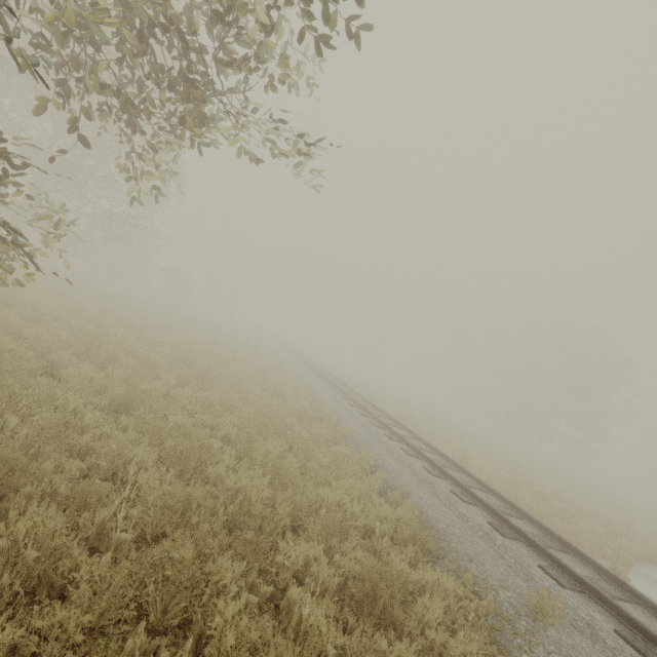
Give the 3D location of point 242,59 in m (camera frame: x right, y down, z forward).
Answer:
(-1.03, -3.23, 3.94)

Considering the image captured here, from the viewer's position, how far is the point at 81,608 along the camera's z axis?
269cm

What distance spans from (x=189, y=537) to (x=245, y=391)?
7.39 metres

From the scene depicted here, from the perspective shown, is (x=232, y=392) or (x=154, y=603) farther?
(x=232, y=392)

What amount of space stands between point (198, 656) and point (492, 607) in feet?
13.3

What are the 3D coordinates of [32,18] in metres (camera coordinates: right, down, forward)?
(-2.43, -2.54, 2.69)

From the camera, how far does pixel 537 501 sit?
12.1 metres

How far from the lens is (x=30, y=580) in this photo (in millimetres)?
2754

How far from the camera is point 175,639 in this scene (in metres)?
2.92

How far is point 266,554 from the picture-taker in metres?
4.34

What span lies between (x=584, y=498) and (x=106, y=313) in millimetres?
24356

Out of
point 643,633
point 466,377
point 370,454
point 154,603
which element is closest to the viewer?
point 154,603

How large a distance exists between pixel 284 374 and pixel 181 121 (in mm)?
13849

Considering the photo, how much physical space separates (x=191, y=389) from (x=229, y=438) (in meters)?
2.49

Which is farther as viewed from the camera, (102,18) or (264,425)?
(264,425)

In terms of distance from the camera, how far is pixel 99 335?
10359mm

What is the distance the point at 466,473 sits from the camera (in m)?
10.4

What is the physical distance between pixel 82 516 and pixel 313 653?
2.54m

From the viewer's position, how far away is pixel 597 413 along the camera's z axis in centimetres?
3288

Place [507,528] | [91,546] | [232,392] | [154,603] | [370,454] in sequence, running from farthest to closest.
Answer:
[232,392] → [370,454] → [507,528] → [91,546] → [154,603]

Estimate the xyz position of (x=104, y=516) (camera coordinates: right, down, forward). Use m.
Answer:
(-2.35, 1.97, 3.44)

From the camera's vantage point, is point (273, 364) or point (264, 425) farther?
point (273, 364)

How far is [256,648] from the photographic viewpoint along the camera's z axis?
3123 mm
